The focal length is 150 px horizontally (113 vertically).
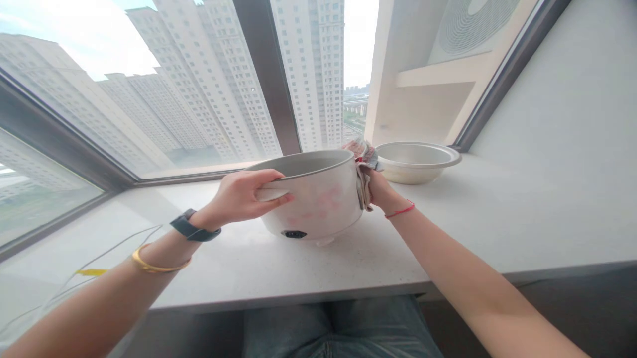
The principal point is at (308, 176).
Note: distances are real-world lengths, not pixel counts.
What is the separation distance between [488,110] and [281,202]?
803mm

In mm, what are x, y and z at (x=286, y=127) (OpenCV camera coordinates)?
(-73, -220, 516)

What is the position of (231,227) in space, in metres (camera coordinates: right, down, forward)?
(-0.211, 0.181, 0.421)

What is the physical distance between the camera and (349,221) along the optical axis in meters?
0.28

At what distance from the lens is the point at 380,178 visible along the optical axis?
0.952ft

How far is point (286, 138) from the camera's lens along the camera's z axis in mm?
540

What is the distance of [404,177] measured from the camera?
456mm

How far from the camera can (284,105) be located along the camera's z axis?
0.48 metres

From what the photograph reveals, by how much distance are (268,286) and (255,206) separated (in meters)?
0.23

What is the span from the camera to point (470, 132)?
59.1 centimetres

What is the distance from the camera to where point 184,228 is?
180 mm

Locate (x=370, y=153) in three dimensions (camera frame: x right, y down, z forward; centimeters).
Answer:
(13.0, -6.3, 32.2)

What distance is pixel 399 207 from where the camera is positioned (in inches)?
10.68

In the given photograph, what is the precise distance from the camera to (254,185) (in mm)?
198
